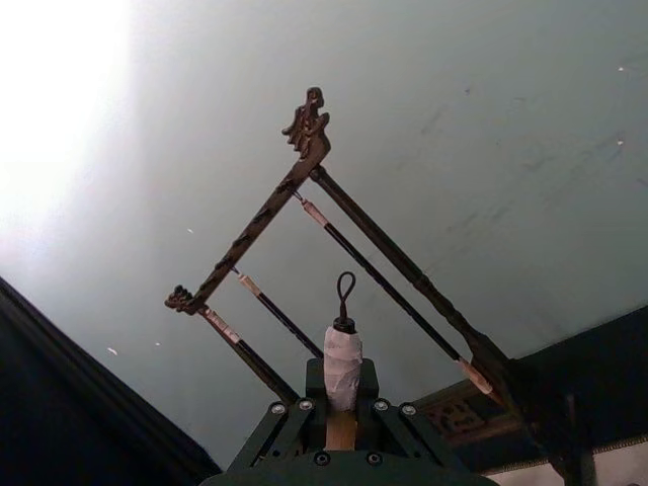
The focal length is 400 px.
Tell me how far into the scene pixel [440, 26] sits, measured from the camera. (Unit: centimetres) 37.0
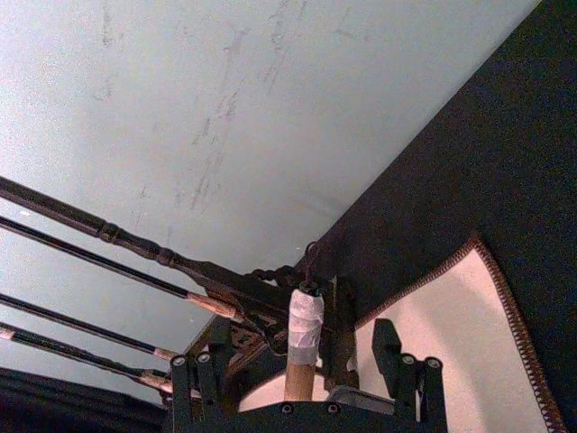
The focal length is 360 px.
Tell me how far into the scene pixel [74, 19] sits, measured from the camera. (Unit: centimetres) 29.9
